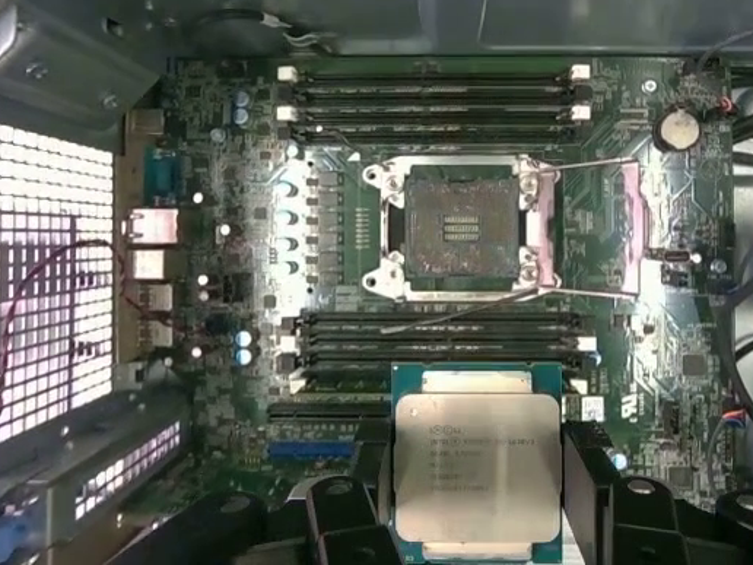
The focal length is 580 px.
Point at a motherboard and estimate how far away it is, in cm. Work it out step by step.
Pixel: (346, 218)
Edge pixels: (137, 284), (729, 279)
Size in the image = sqrt((729 - 137)^2 + (284 - 279)^2) = 592 px
Physical size: about 30.5 cm
Depth = focal length * physical size / size in the image = 580 * 30.5 / 592 = 29.9 cm
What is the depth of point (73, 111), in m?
0.23
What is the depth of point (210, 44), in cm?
28.7
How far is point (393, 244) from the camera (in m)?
0.30
